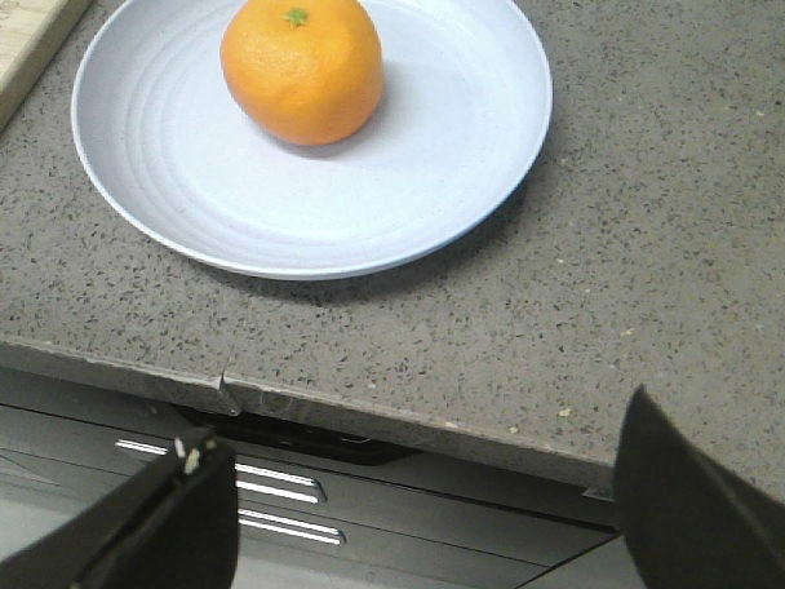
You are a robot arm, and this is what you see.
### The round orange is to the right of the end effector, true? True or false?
false

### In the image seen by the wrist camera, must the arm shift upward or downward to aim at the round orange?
up

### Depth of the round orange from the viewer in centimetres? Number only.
27.5

